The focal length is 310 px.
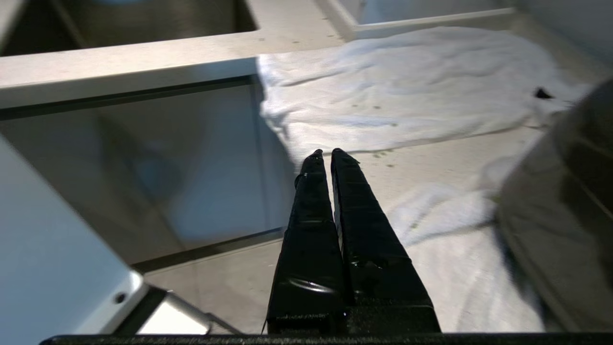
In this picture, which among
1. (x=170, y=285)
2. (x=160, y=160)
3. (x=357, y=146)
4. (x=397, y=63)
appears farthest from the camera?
(x=170, y=285)

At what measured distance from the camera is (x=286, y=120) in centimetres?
49.2

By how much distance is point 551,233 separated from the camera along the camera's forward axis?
10.23 inches

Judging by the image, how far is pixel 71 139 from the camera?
62.1 cm

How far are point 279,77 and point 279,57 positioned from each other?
2.38 inches

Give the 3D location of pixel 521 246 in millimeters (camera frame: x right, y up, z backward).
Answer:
(210, -68, -295)

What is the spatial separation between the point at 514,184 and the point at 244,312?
1.032 m

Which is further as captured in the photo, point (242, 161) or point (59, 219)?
point (242, 161)

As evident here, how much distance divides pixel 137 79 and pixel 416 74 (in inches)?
20.27

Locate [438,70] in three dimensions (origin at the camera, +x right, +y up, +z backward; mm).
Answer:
(254, 202, -580)

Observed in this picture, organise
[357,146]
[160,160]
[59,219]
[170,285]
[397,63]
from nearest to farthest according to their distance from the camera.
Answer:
1. [59,219]
2. [357,146]
3. [397,63]
4. [160,160]
5. [170,285]

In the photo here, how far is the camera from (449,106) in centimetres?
51.6

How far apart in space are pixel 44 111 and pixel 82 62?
11.3 cm

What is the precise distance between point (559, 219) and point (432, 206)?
132 millimetres

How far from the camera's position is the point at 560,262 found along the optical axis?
25.6 centimetres

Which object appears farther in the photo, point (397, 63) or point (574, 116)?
point (397, 63)

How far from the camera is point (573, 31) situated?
0.611 metres

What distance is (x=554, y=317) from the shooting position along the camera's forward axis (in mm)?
297

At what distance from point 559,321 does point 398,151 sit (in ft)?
0.859

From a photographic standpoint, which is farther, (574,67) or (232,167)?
(232,167)

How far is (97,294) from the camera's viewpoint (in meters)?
0.291

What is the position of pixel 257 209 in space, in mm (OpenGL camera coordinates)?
(-167, -116, -1050)

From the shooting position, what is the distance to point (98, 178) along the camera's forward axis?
0.731 metres
